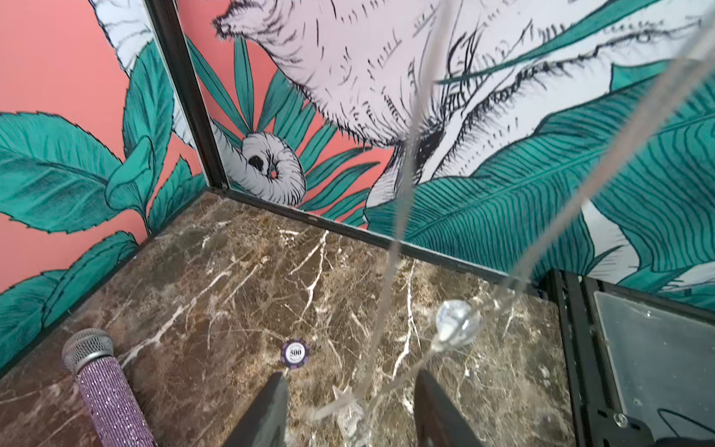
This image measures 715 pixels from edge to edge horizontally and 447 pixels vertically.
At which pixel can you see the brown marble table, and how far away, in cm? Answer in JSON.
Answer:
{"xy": [222, 284], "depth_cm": 47.6}

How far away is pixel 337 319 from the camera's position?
44.4 centimetres

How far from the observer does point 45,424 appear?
1.094 feet

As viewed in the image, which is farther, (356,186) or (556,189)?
(356,186)

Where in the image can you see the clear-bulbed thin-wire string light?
(457, 326)

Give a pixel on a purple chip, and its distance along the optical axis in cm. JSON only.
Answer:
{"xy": [295, 353], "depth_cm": 40.3}

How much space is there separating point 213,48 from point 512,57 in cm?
47.2

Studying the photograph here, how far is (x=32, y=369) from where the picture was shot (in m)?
0.37

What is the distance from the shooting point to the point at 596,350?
434mm

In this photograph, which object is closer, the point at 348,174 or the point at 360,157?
the point at 360,157

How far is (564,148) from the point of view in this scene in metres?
0.40

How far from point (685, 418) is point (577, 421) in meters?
0.14

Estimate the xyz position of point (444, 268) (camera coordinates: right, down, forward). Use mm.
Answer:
(155, 75, 520)

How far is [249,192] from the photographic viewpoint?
0.70 m

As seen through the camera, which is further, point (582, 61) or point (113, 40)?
point (113, 40)

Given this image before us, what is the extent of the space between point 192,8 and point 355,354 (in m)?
0.57

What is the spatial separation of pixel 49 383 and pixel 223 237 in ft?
0.95

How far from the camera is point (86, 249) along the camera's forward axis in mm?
464

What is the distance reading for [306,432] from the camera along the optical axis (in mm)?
344

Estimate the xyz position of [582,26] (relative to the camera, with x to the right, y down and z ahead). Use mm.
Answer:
(241, -198, 315)
